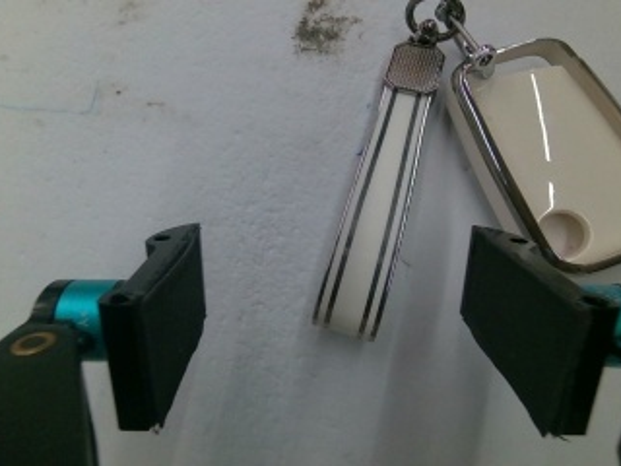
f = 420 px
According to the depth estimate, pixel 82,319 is 0.07 m from the camera.
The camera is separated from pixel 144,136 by 0.15 m.
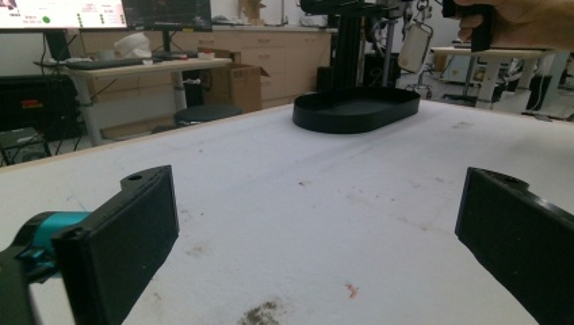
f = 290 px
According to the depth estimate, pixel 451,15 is 0.43 m from the camera.
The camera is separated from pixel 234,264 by 0.19 m.
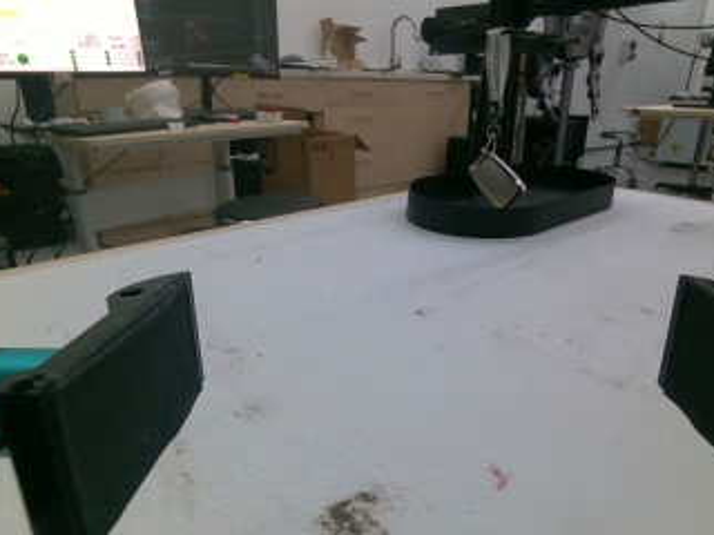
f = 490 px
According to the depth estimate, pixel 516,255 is 0.40 m from the camera.
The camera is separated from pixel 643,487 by 0.17 m.
